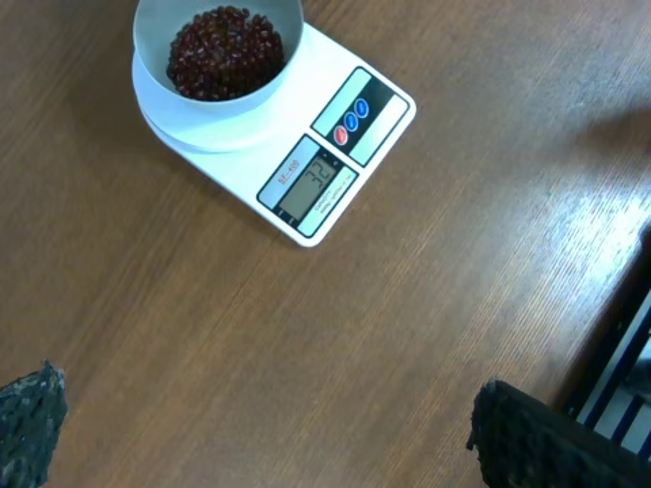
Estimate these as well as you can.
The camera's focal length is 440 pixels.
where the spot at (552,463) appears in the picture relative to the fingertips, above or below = below
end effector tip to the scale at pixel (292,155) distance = 28.1 cm
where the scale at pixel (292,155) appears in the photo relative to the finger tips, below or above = above
